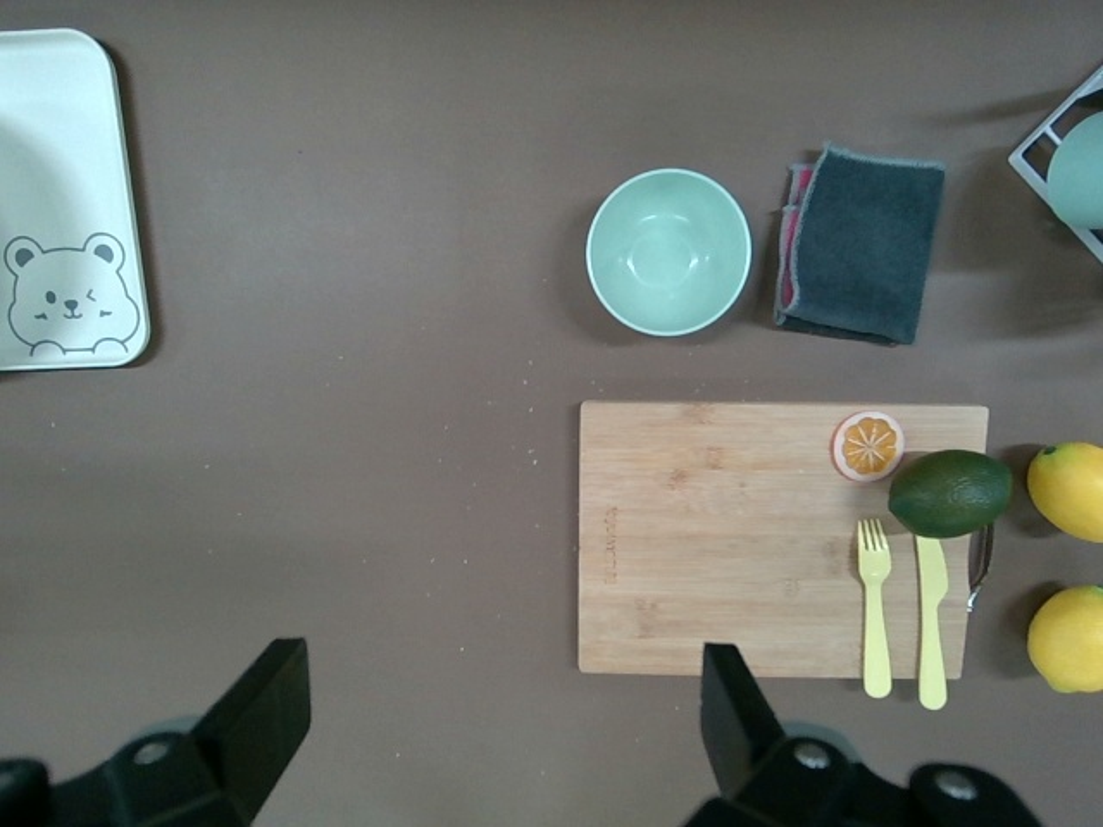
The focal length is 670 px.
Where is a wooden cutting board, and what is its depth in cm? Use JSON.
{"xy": [717, 512], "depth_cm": 55.6}
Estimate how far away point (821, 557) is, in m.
0.557
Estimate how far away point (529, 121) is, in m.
0.532
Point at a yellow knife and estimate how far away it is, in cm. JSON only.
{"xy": [928, 550], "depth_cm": 54.9}
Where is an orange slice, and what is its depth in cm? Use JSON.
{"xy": [867, 447], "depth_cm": 53.8}
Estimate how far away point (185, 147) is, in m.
0.548
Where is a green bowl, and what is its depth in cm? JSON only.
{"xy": [667, 245], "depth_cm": 52.5}
